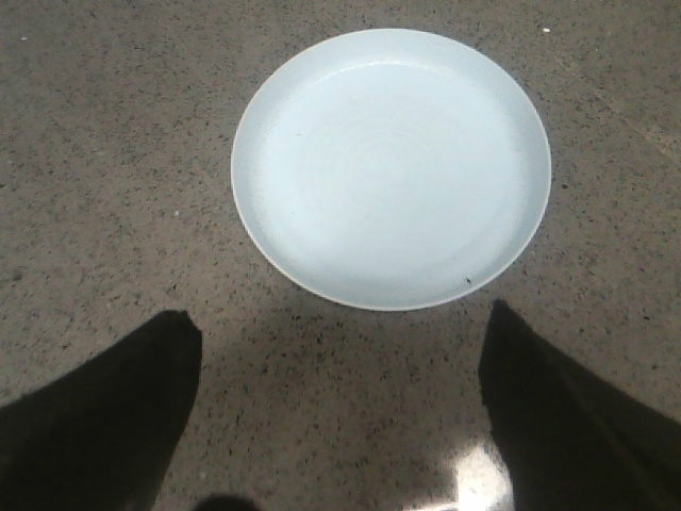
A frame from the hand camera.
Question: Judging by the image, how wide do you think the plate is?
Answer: Approx. 18.3 cm.

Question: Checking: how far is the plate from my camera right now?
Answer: Approx. 32.2 cm.

